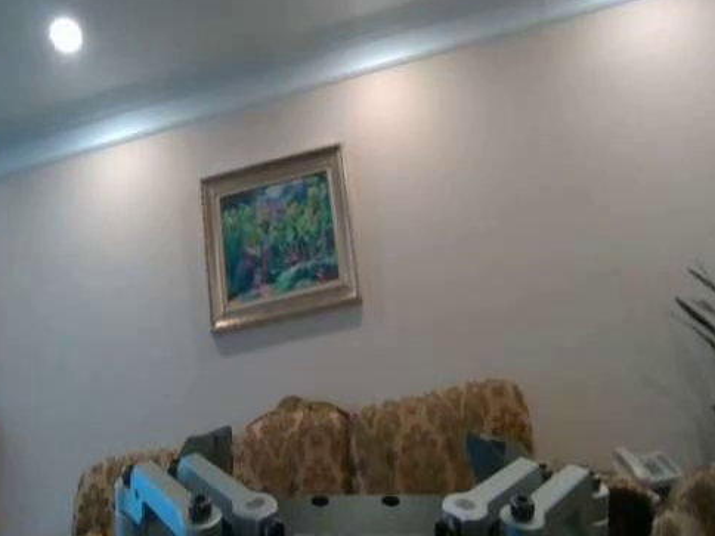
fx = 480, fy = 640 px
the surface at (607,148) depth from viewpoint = 2.5 m
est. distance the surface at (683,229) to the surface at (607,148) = 0.4 m
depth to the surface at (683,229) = 2.4 m
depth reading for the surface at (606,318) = 2.4 m
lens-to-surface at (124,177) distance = 2.7 m
